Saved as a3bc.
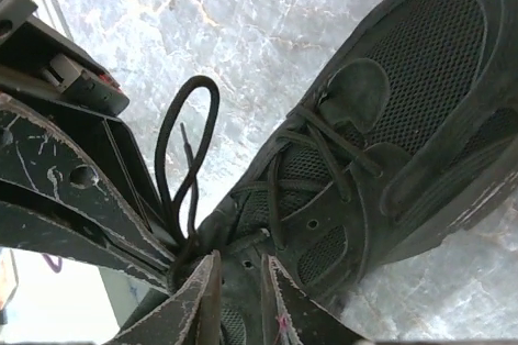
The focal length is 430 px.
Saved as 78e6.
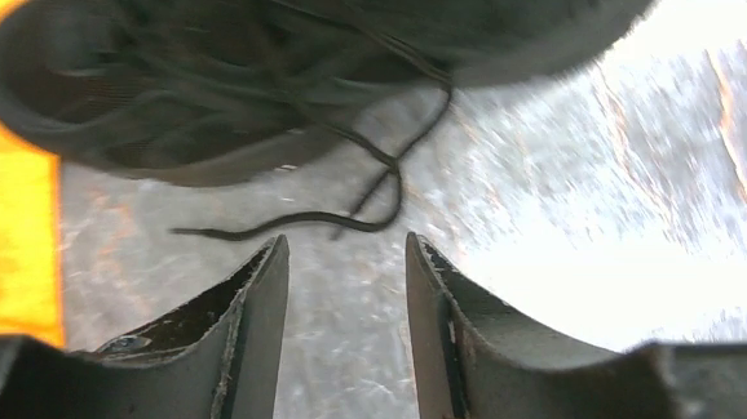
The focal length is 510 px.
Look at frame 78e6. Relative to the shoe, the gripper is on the right.
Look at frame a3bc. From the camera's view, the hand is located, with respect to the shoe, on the left.
